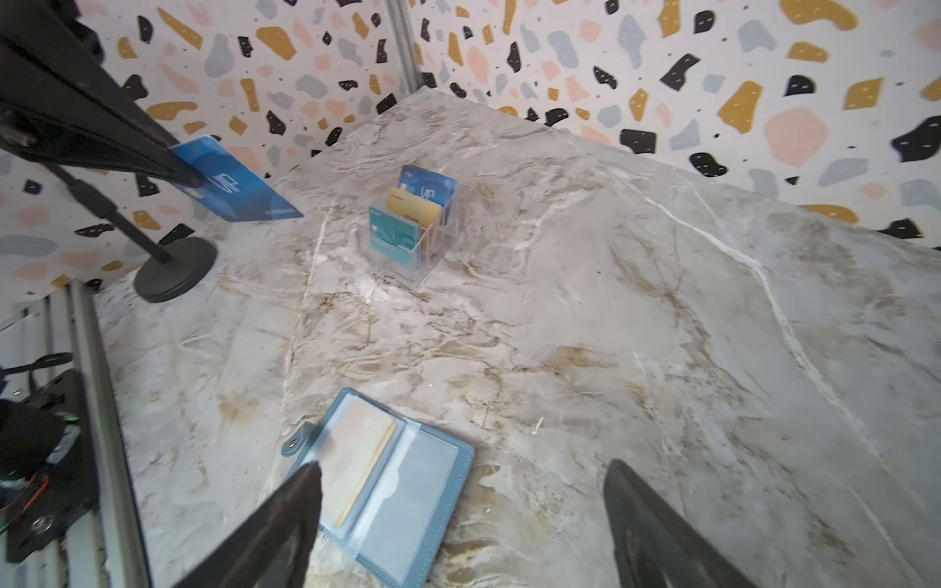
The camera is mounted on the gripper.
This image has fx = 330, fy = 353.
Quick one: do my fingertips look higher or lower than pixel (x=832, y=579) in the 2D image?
higher
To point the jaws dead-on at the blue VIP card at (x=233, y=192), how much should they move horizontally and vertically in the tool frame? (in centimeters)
left by 13cm, then up by 5cm
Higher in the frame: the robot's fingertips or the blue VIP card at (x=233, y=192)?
the blue VIP card at (x=233, y=192)
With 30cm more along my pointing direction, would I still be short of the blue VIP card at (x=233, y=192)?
no
